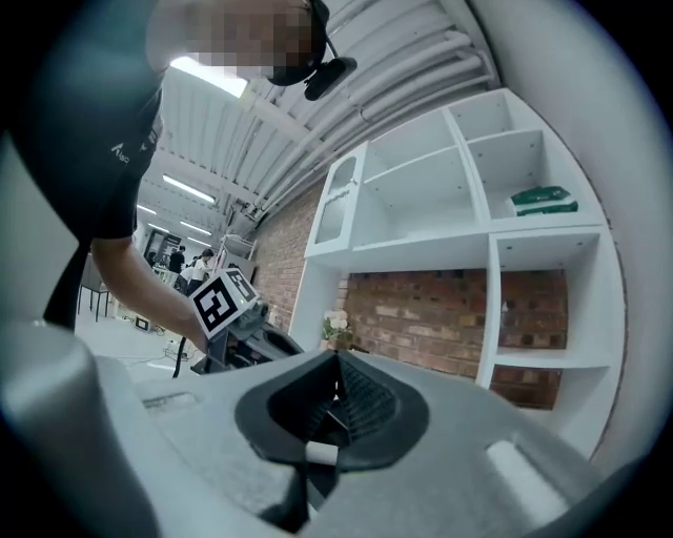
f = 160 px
Question: At what distance from the camera does the spot at pixel (266, 349) appear?
A: 0.274 m
B: 0.185 m
Answer: B

Question: For this image, determine the depth of the spot at pixel (232, 272).
A: 0.212 m
B: 0.333 m
Answer: A

Question: What's the camera depth reading for the spot at pixel (239, 228)?
A: 4.189 m
B: 8.040 m
Answer: A

Question: I want the depth gap: how far behind the spot at pixel (394, 241) is the spot at pixel (281, 283)?
A: 1.257 m
B: 0.811 m
C: 0.338 m
D: 0.523 m
Answer: A

Question: I need the actual distance from the spot at pixel (281, 283) to the spot at pixel (239, 228), not the on-screen one.
A: 3.636 m
B: 7.751 m
Answer: A

